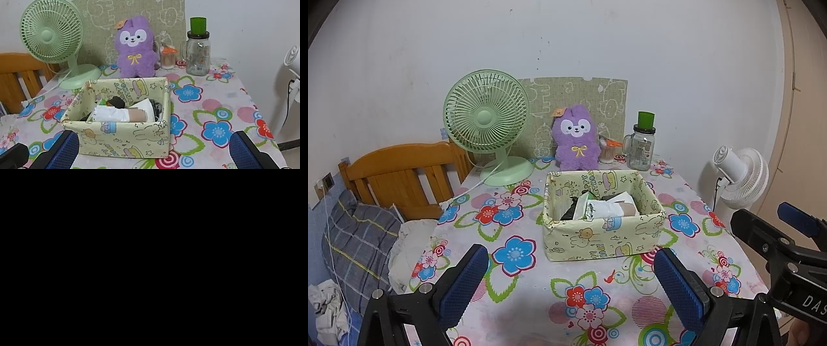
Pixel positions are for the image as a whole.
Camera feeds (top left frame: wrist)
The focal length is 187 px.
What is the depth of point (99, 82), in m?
0.43
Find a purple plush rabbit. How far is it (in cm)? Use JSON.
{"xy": [135, 47], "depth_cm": 60.2}
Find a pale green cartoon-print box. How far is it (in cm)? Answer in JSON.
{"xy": [122, 139], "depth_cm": 30.8}
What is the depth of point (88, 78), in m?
0.63
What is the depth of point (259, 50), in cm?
69.2
